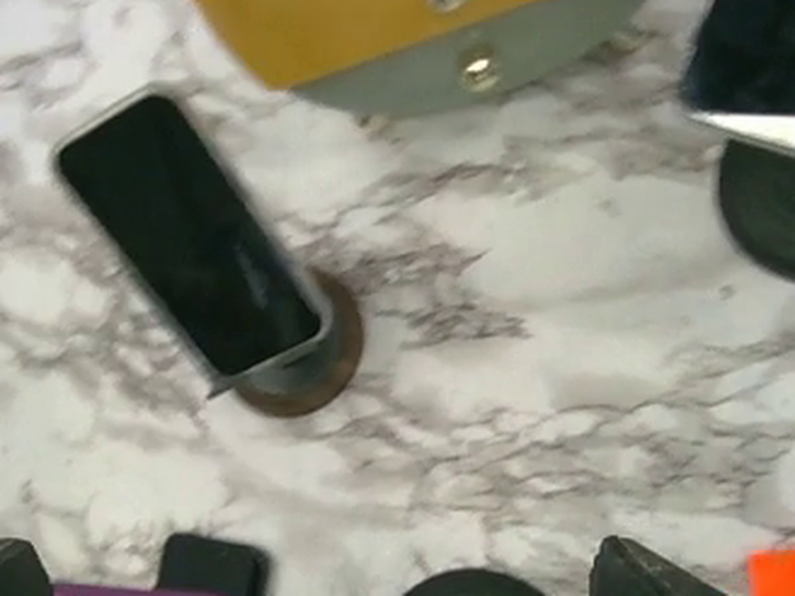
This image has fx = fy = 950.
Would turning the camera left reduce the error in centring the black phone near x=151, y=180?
yes
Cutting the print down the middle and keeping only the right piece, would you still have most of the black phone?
no
